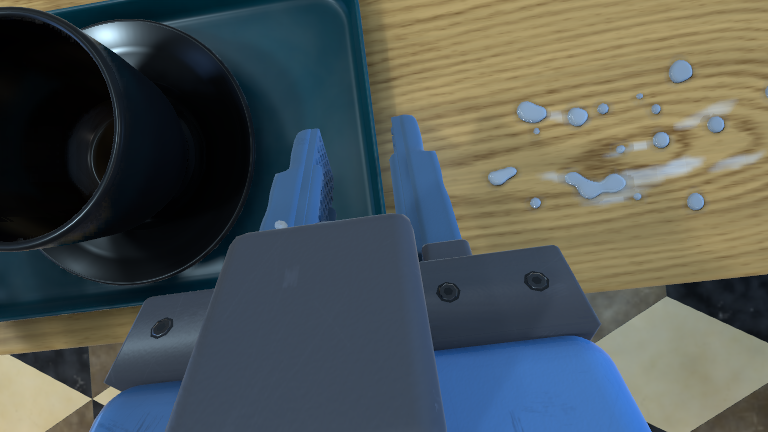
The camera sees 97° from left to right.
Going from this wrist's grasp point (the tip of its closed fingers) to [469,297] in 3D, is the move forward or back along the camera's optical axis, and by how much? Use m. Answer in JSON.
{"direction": "back", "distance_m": 0.087}

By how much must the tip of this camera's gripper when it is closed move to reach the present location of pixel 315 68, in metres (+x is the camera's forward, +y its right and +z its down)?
(0.063, -0.033, -0.064)

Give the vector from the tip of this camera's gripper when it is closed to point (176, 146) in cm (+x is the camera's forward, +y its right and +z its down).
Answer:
(2.4, -9.8, -0.6)

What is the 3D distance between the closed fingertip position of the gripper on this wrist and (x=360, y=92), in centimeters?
7.4

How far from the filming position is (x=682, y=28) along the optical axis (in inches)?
8.16

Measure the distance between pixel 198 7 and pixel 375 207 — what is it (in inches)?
6.71

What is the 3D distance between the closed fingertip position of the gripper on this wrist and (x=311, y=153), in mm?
29

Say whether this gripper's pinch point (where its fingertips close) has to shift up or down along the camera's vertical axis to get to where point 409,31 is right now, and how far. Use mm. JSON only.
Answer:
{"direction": "up", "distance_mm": 87}

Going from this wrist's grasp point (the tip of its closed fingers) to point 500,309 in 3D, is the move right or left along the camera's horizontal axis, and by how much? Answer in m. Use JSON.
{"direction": "right", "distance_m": 0.033}

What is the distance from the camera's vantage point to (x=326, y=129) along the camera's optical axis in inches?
8.54

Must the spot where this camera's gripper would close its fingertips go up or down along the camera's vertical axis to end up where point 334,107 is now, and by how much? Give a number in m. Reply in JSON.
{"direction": "up", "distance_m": 0.039}

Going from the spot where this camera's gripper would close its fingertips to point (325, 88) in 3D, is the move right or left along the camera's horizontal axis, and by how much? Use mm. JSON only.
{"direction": "left", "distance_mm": 27}

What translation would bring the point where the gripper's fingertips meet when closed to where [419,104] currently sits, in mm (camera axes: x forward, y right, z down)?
(61, 33, -40)

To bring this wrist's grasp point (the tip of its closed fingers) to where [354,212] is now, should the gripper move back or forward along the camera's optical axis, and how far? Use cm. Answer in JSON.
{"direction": "forward", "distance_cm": 6.0}

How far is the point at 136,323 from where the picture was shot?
0.074m

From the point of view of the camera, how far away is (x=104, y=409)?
0.203 feet

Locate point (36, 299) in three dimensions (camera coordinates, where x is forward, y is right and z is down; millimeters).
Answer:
(227, -232, 56)

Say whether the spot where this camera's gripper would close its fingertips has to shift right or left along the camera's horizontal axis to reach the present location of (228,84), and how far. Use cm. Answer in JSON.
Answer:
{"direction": "left", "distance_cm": 8.0}

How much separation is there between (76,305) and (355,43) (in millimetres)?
239

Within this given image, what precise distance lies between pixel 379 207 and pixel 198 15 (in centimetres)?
17.3
